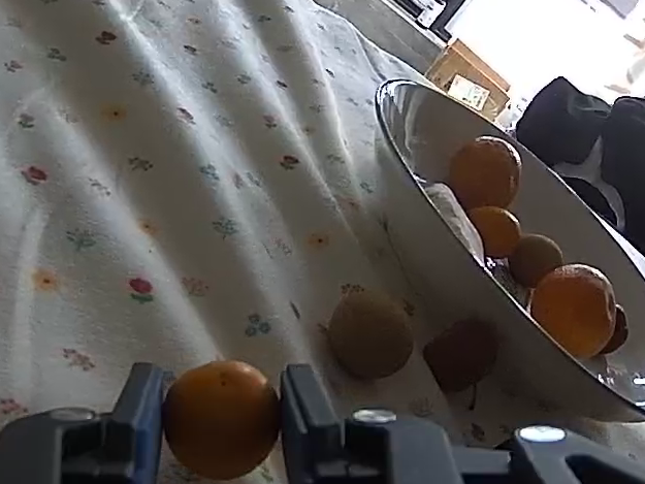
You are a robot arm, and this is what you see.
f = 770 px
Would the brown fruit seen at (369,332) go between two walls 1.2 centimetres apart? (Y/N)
N
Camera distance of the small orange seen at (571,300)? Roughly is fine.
I'd say 30 centimetres.
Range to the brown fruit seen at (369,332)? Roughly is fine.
The depth is 22 centimetres.
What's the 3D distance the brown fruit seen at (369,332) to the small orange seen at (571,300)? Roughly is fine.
~13 centimetres
